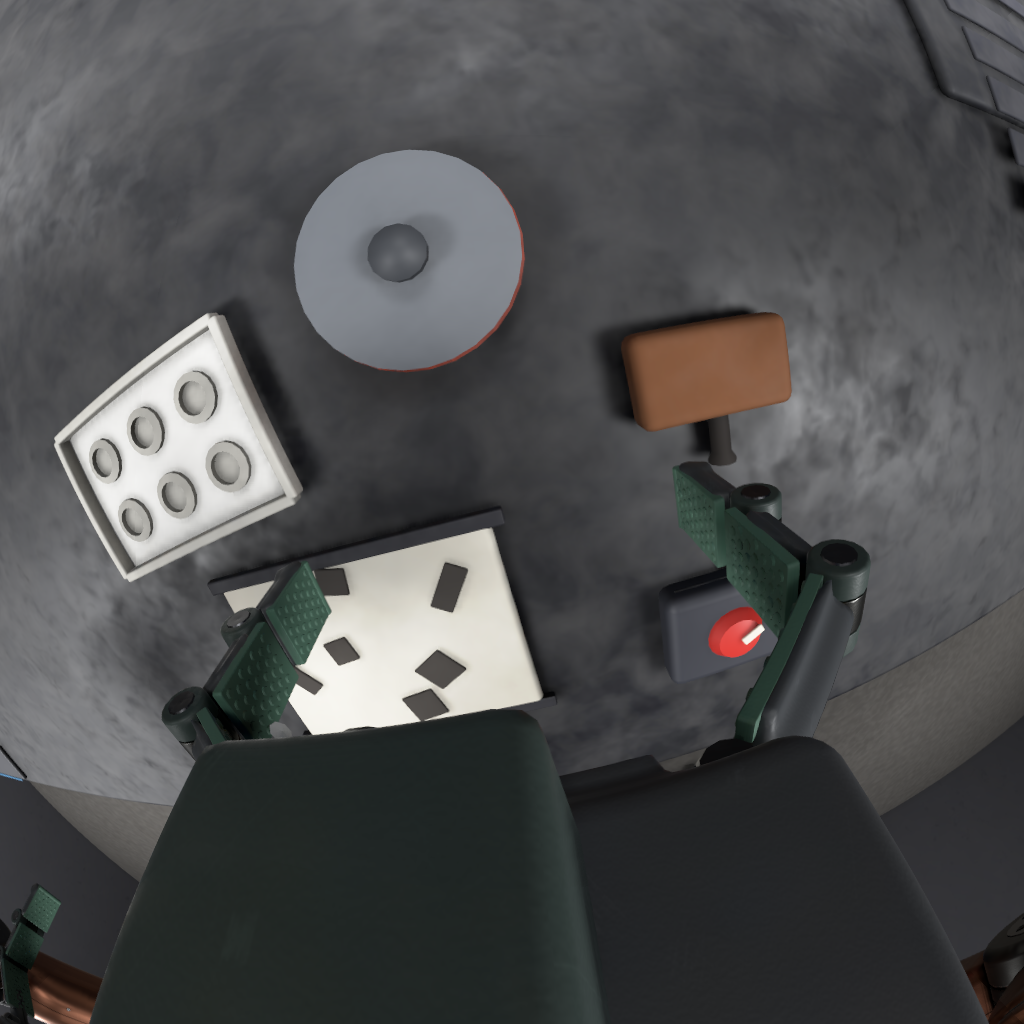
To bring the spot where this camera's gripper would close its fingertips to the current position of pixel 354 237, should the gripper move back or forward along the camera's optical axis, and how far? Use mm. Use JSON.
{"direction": "forward", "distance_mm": 41}

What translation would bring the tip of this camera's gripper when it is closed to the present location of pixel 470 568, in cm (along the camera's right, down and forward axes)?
(-2.0, 2.7, 15.0)

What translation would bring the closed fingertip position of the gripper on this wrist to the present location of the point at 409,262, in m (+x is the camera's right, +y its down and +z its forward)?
(-0.041, -0.130, 0.031)

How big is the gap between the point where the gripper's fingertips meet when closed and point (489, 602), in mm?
170

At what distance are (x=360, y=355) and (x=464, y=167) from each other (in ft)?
0.381

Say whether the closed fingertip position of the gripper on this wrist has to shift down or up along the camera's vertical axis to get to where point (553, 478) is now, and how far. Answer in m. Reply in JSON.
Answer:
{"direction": "up", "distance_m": 0.033}

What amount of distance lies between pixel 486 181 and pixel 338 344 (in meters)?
0.118

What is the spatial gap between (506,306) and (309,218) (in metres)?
0.120

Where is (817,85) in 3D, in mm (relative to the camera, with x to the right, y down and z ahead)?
(223, -311, 198)

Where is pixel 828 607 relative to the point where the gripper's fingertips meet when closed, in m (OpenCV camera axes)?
(0.074, 0.008, -0.087)

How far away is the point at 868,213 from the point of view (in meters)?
0.238

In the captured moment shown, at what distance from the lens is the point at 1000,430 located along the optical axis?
0.307m

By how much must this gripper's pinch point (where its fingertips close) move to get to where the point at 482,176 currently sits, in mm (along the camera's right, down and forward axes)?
(-8, -185, 35)

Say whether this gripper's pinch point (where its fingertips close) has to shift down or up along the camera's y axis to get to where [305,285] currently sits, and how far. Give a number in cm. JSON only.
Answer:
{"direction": "up", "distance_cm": 13.4}

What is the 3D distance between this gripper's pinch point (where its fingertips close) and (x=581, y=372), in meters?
0.157

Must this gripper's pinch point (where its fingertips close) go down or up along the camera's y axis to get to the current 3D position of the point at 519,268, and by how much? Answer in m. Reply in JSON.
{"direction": "up", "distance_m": 0.138}

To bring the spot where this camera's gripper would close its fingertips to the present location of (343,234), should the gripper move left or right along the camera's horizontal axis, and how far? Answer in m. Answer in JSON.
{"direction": "left", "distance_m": 0.080}

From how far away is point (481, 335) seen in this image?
0.790ft

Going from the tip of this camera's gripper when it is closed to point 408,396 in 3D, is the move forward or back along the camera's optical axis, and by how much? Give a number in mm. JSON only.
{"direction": "forward", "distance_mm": 113}

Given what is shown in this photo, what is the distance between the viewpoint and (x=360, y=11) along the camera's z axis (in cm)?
17.7
